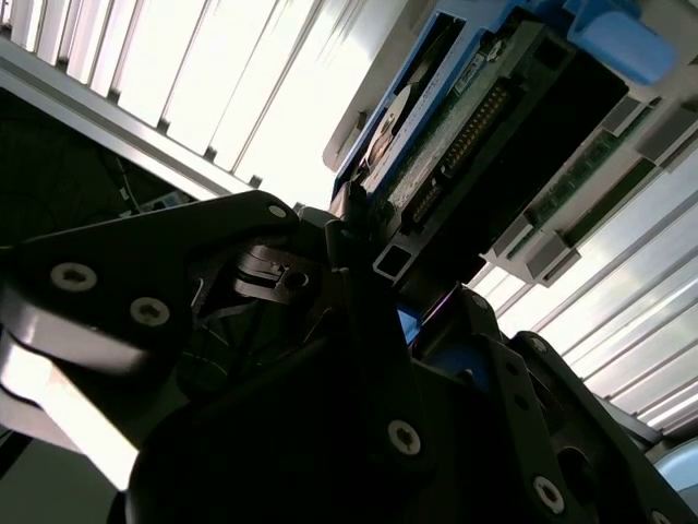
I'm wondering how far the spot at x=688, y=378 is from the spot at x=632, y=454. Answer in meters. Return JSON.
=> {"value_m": 0.42}
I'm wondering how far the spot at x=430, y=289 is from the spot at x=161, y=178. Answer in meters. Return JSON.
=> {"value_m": 0.29}
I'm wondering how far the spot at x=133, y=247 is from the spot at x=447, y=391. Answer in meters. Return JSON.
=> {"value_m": 0.07}
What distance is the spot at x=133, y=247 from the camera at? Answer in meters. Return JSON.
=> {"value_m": 0.08}
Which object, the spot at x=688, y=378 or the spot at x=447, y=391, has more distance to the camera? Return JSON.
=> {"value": "spot at x=688, y=378"}
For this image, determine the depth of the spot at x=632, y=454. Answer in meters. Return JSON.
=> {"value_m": 0.09}
